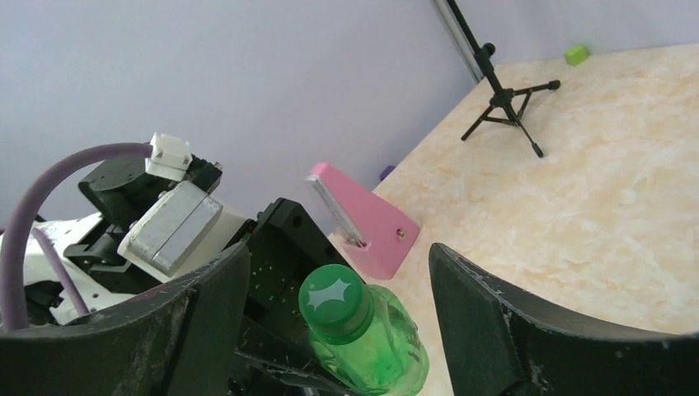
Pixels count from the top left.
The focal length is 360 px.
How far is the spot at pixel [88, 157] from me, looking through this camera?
16.7 centimeters
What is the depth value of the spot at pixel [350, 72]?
77.9 centimeters
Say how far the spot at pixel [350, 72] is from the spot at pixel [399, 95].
13.3 centimeters
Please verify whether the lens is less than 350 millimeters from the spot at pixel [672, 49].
no
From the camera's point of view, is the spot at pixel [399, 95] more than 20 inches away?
yes
